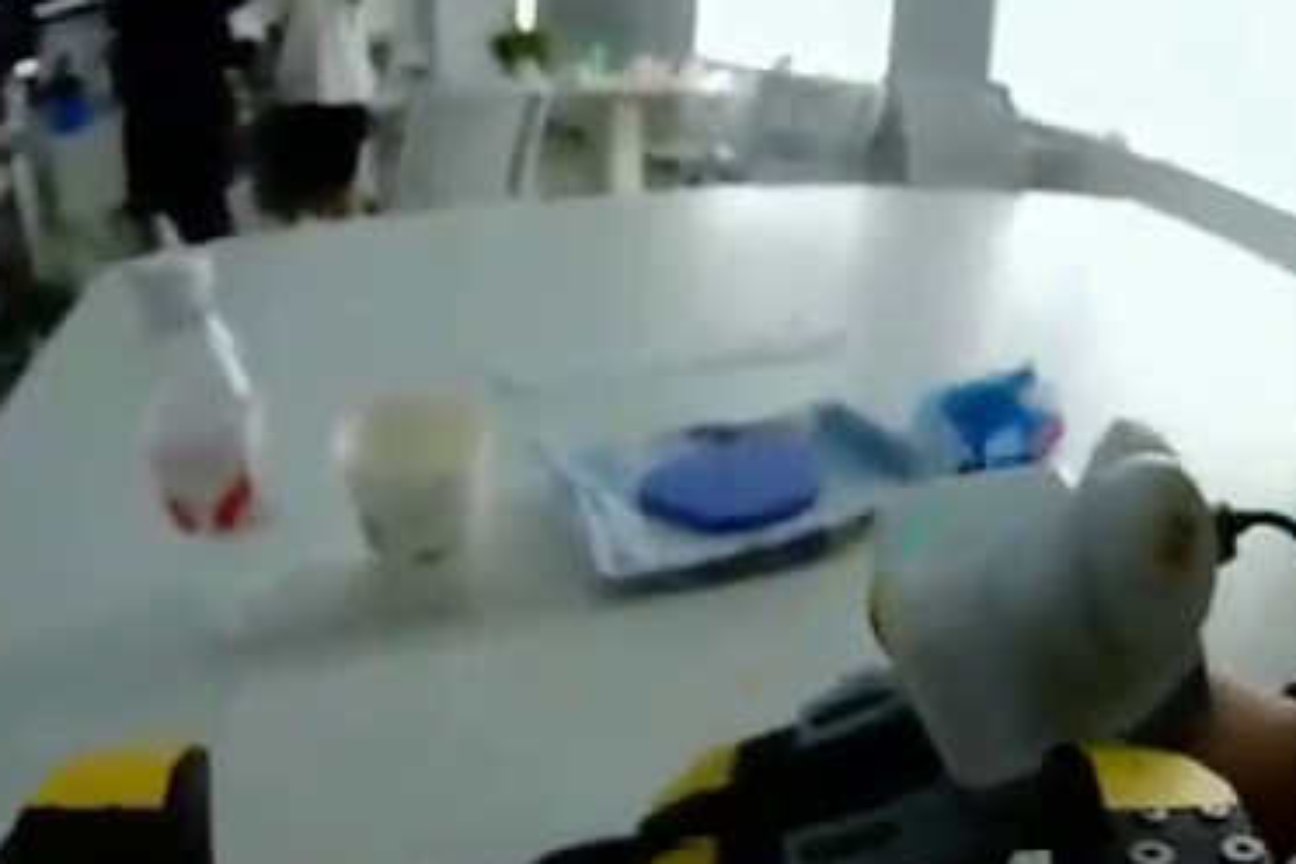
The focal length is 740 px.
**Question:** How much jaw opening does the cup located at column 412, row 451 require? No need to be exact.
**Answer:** Somewhere near 6cm.

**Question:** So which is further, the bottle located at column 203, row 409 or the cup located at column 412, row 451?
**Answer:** The cup is more distant.

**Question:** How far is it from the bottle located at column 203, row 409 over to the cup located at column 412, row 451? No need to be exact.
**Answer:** That's roughly 11cm.

